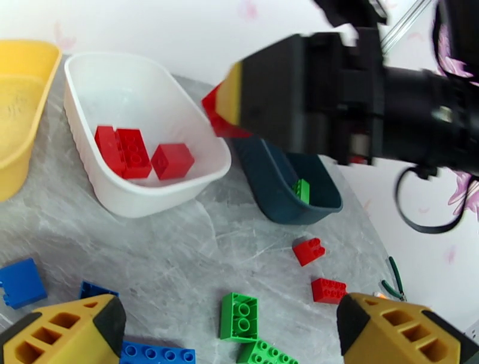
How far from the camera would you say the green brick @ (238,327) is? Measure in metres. 0.209
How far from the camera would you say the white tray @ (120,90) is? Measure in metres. 0.344
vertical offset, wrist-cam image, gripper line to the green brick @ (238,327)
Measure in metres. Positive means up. -0.129
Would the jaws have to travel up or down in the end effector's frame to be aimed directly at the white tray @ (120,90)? up
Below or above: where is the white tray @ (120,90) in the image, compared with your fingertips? above
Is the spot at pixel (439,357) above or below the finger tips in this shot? below
